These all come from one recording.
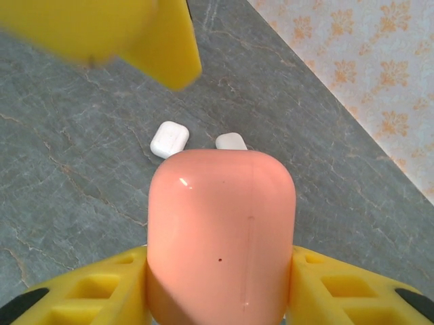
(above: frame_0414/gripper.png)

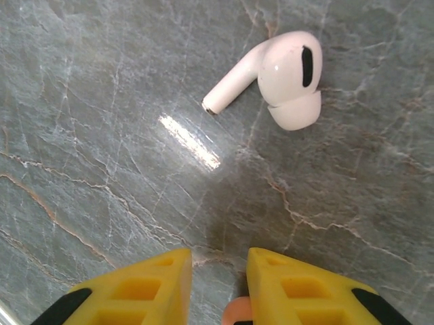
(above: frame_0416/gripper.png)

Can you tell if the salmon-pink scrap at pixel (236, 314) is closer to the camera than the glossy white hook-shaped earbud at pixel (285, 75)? no
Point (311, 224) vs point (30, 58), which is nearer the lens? point (311, 224)
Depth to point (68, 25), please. 91 millimetres
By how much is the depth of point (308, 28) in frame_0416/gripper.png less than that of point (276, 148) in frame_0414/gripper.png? 380 millimetres
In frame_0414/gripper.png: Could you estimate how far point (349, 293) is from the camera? 71 millimetres
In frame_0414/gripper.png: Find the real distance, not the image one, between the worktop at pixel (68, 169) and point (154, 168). 106 millimetres
